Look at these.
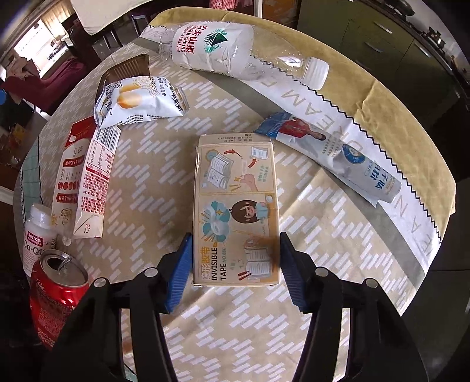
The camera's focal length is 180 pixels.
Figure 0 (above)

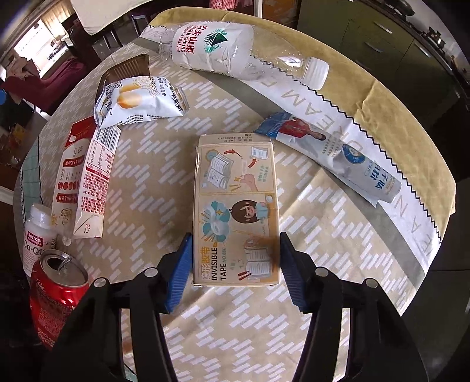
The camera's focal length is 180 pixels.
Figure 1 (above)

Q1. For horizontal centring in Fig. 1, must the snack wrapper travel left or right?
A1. left

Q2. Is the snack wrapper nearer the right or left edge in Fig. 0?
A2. right

